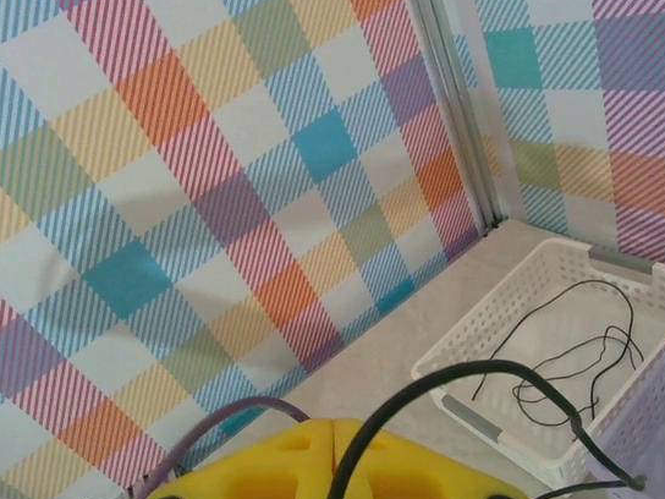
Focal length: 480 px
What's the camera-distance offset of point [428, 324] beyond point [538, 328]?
approx. 0.10 metres
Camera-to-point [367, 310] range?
approx. 0.89 metres
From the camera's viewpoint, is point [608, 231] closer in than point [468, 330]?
no
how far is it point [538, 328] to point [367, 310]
approx. 0.31 metres
